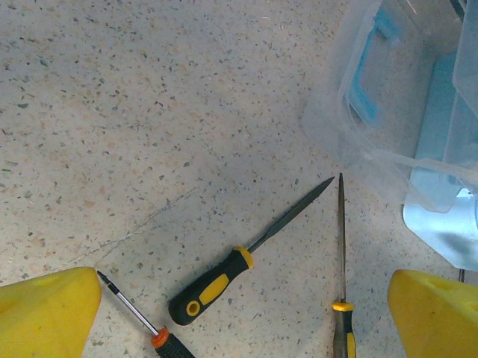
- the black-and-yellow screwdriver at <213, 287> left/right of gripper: left
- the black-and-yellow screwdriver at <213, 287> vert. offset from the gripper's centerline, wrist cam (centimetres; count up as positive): -6.6
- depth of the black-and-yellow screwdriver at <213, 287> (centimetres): 17.6
